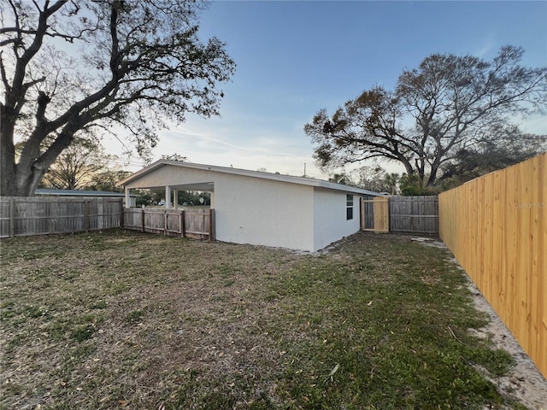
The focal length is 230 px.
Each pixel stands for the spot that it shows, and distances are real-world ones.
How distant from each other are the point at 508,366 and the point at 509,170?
207 cm

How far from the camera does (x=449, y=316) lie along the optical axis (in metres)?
3.22

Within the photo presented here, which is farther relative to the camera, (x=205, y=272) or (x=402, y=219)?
(x=402, y=219)

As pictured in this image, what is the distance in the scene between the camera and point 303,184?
711cm

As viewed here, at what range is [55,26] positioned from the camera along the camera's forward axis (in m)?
11.0

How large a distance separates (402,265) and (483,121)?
17946 mm

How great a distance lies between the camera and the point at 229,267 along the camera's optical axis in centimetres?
556

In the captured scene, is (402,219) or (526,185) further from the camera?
(402,219)

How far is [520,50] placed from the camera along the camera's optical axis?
1484 cm

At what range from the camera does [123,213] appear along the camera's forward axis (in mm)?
12859

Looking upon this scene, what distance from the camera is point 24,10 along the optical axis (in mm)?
10484

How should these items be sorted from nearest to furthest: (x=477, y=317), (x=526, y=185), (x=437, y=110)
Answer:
(x=526, y=185) → (x=477, y=317) → (x=437, y=110)

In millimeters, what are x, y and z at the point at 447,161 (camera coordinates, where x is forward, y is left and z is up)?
(18234, -13528, 3357)

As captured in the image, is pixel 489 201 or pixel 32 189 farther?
pixel 32 189

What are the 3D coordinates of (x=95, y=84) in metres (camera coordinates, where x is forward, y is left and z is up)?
(12.44, 9.45, 6.42)

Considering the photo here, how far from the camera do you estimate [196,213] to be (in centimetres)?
983

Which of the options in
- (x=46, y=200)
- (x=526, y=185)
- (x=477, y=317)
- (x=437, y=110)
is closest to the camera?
(x=526, y=185)

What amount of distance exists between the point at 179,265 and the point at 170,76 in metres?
12.0

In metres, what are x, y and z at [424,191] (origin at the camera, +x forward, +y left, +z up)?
(14.03, -9.03, 0.79)

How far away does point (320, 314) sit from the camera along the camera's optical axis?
10.7 ft

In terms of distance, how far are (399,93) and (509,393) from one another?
2085 cm

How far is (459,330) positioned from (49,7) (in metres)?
18.0

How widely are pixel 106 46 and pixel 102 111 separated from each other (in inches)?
128
